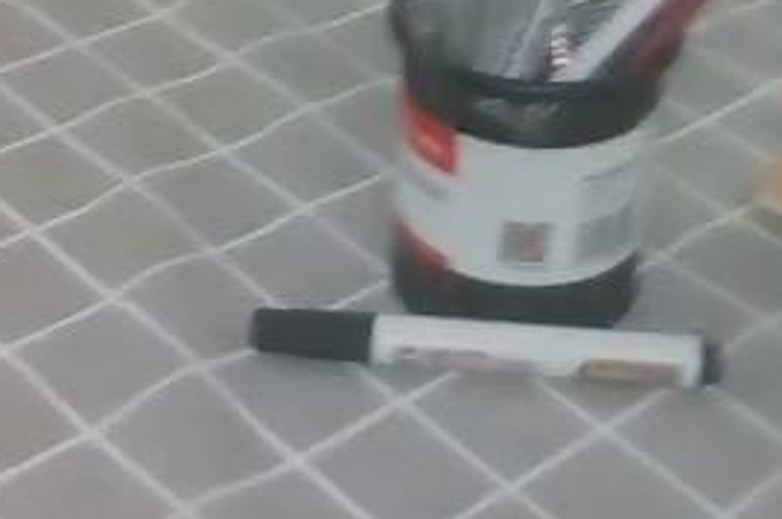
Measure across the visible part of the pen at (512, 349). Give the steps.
Actual size: about 14.1 cm
Opposite edges: (249, 331), (720, 364)
Size in pixels = sqrt((720 - 249)^2 + (364 - 331)^2) = 472 px
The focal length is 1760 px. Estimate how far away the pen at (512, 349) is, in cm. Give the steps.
Distance from the camera = focal length * actual size / size in pixels = 1760 * 14.1 / 472 = 52.6 cm
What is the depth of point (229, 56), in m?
0.671
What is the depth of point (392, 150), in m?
0.620
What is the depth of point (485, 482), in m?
0.484
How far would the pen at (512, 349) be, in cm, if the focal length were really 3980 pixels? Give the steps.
Distance from the camera = focal length * actual size / size in pixels = 3980 * 14.1 / 472 = 118.9 cm
